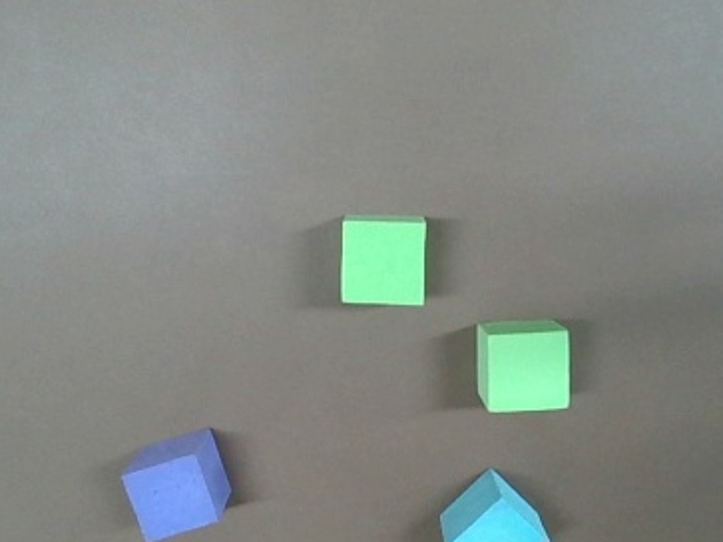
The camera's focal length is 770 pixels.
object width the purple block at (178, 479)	7.5 cm
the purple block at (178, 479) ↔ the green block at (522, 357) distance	27.8 cm
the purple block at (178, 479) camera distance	59.2 cm
